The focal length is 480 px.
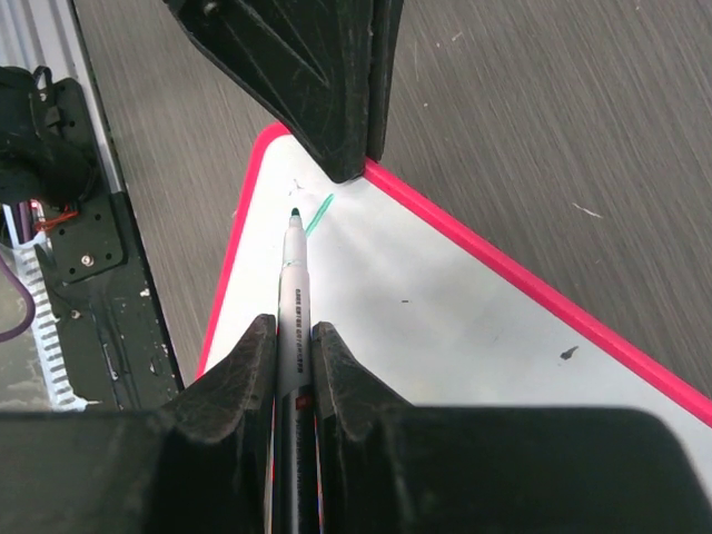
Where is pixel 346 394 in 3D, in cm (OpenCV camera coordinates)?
(-0.2, 2.3, 8.8)

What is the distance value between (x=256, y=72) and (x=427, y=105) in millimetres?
295

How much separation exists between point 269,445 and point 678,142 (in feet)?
1.427

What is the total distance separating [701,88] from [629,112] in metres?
0.056

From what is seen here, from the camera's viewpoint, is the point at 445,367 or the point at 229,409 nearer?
the point at 229,409

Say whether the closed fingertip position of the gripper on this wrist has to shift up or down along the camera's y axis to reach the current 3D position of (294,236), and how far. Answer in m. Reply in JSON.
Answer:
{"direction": "up", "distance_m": 0.030}

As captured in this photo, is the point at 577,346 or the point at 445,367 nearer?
the point at 577,346

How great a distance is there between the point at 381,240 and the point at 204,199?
29.2cm

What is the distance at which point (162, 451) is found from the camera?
0.125 feet

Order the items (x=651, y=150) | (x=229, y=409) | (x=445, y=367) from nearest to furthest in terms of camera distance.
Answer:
(x=229, y=409), (x=445, y=367), (x=651, y=150)

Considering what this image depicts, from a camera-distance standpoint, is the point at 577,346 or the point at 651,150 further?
the point at 651,150

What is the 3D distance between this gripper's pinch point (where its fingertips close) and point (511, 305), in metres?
0.075

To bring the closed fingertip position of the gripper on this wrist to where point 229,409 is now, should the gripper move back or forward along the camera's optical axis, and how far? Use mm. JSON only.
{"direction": "back", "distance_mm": 69}

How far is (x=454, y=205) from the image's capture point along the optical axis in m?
0.420

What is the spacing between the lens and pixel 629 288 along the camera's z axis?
40.3 centimetres

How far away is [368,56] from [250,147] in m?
0.309

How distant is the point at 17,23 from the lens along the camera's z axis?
18.48 inches

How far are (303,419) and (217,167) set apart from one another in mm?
377

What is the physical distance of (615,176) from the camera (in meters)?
0.413

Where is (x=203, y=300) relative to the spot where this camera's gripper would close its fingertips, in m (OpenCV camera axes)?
(-0.121, 0.011, 0.279)

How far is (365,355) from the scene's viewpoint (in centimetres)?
22.2

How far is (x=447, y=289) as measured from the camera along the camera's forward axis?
183mm

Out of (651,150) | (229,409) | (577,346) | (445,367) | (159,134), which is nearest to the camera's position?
(229,409)

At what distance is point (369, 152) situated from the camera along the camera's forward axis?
17.7cm

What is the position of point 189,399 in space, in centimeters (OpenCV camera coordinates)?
(-3.0, 2.4, 8.3)

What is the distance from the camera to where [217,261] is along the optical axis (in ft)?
1.413

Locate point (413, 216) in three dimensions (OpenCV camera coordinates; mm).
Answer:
(20, -19, 181)
